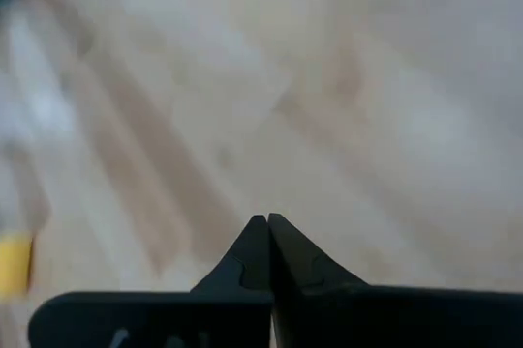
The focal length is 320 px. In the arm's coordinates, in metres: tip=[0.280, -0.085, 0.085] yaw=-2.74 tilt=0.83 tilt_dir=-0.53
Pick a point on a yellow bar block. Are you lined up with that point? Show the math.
Yellow bar block: at (12, 264)
Spot straight below the gripper: (336, 244)
Gap right in the picture ≈ -0.331 m
Gap up in the picture ≈ -0.013 m
Picture right, in the arm's axes = (cos(yaw), sin(yaw)) = (cos(-2.74), sin(-2.74)) = (-0.920, -0.391)
Picture up, in the arm's axes = (-sin(yaw), cos(yaw)) = (0.391, -0.920)
Move = gap right × picture right + gap up × picture up = -0.331 × (-0.920, -0.391) + (-0.013) × (0.391, -0.920) = (0.299, 0.141) m
Target = tip + move = (0.280, -0.085) + (0.299, 0.141) = (0.579, 0.056) m
Distance to move = √(0.299² + 0.141²) = 0.331 m
Lined up (within 0.02 m)? 0.331 ≥ 0.02, so no
